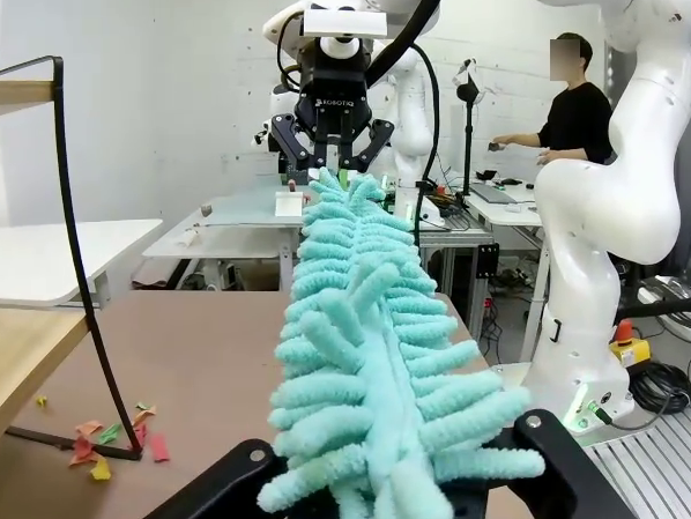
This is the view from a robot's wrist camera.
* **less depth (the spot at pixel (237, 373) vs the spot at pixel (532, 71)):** the spot at pixel (237, 373)
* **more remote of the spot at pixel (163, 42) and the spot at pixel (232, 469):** the spot at pixel (163, 42)
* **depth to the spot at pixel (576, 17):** 2918 millimeters
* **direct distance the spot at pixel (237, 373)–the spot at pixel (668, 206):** 568 millimeters
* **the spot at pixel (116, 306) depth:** 647 millimeters
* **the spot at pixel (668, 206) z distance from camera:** 397 millimeters
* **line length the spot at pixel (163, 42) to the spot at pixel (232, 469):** 3463 millimeters
